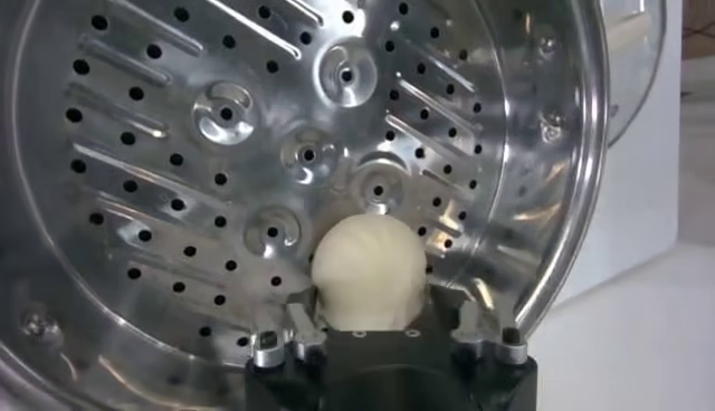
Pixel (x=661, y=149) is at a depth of 0.515m.
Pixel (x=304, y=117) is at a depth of 0.213m.
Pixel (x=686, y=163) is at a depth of 0.848m.
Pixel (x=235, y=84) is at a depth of 0.198m.
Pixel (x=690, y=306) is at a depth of 0.476m.
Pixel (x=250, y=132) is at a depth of 0.206m.
